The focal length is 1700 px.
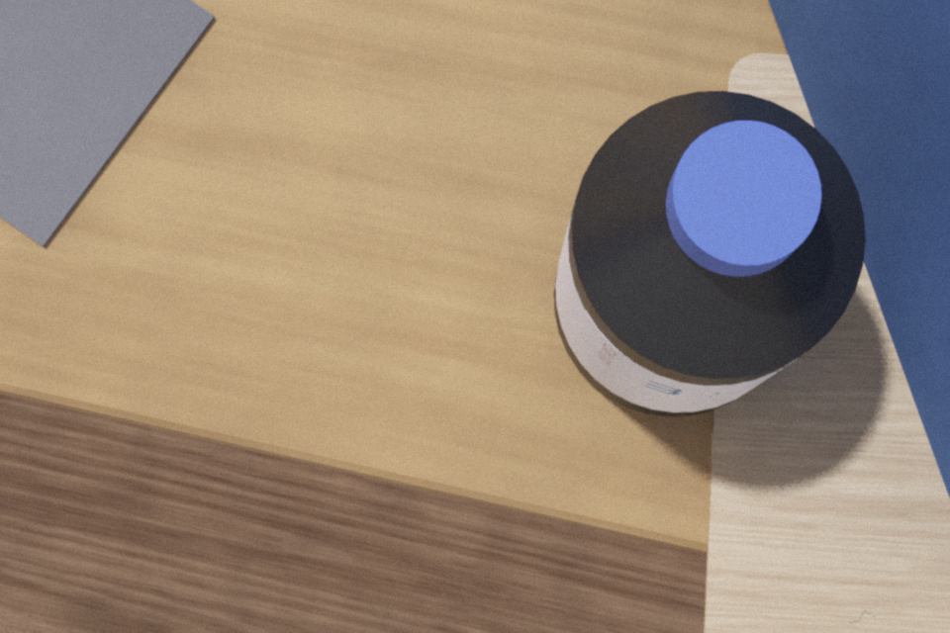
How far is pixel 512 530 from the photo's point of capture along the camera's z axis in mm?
1352

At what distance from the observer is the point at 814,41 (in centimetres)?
45.8

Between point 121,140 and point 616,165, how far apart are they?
6.73 inches

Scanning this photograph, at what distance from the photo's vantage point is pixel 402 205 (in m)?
0.485

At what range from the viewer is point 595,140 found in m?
0.488

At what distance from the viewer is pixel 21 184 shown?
483mm

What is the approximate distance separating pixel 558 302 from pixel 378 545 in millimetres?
922

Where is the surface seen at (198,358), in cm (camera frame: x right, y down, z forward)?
(-7.8, 1.2, 47.9)

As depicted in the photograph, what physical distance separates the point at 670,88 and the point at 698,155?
0.150 meters

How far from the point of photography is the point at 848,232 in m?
0.377

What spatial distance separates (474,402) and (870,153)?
12.7 centimetres

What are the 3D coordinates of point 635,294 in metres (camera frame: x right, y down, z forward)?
(0.035, -0.005, 0.372)

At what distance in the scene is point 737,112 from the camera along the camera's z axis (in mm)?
378

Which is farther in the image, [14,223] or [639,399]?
[14,223]

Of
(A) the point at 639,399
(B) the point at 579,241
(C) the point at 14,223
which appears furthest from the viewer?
(C) the point at 14,223

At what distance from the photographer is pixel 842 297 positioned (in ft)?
1.244

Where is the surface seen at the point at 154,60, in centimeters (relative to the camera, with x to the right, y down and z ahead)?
(-9.2, -7.4, 48.9)

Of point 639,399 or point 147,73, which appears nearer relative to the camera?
point 639,399

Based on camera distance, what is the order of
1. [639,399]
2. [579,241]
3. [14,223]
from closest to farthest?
[579,241]
[639,399]
[14,223]

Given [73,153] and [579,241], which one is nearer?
[579,241]

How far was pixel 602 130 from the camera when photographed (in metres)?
0.488

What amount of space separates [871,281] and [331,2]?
174 mm

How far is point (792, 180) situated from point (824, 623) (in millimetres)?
168
